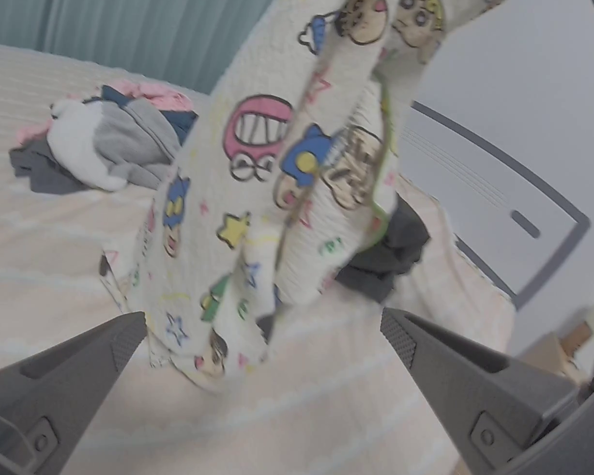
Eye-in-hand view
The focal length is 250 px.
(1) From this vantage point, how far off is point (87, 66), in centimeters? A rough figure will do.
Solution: 60 cm
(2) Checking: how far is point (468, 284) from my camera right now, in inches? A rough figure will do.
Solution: 28 in
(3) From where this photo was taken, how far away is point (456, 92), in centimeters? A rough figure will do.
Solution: 103 cm
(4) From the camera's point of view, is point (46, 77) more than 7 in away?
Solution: yes
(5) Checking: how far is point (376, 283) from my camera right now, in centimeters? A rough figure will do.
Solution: 45 cm
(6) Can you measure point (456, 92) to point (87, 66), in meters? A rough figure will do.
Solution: 1.67 m
